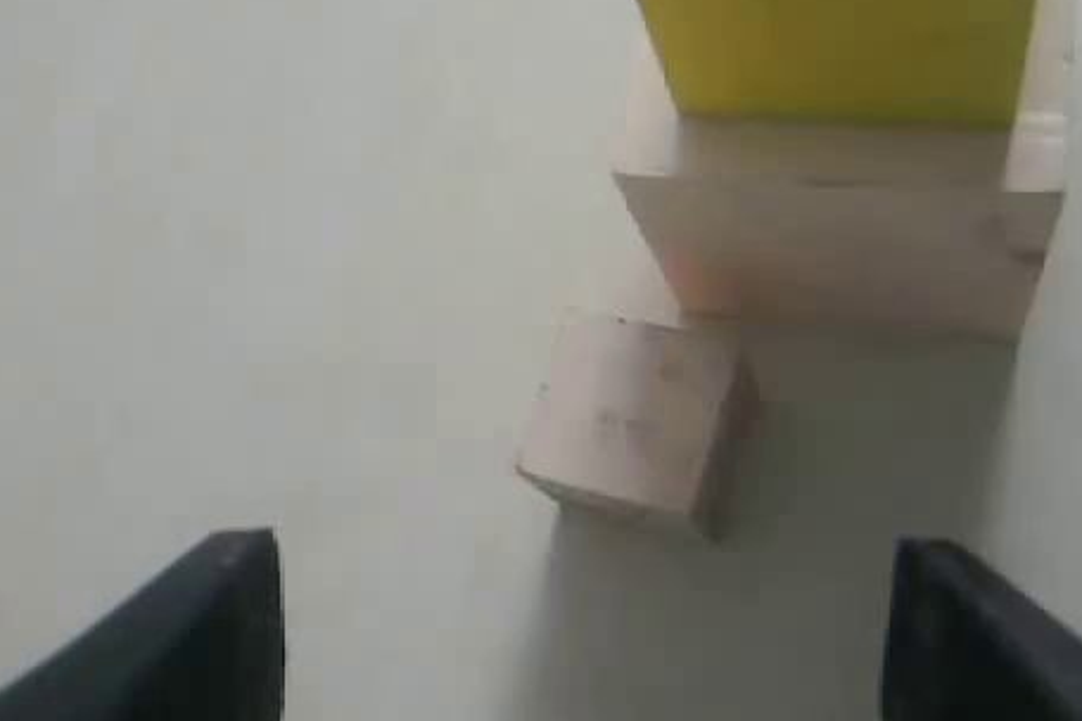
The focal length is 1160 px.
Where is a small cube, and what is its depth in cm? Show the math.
Position in the image: (644, 409)
Edge pixels: (541, 387), (732, 449)
Apparent size = √((732 - 541)² + (449 - 387)²) = 201 px
True size ≈ 4.3 cm
Depth = focal length · true size / apparent size = 1160 · 4.3 / 201 = 24.8 cm
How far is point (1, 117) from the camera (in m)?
0.369
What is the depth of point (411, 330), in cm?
30.7
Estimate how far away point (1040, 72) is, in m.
0.204
